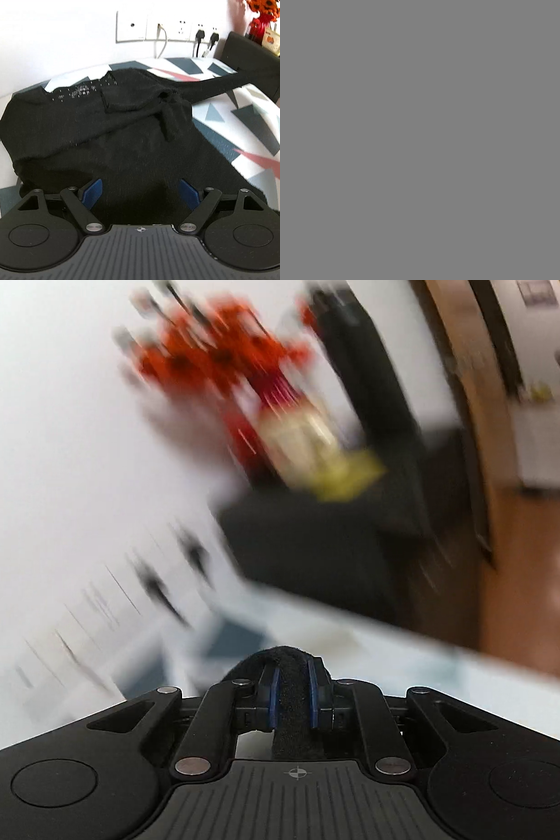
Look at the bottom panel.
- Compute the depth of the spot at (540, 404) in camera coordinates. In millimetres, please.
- Roughly 1902mm.
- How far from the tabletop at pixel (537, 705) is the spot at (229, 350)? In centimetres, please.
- roughly 54cm
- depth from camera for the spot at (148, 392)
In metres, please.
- Roughly 0.49m.
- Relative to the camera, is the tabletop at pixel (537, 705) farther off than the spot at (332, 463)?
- no
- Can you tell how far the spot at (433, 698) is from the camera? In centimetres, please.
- About 8cm from the camera.
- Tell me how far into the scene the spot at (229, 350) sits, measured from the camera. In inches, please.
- Maybe 16in.
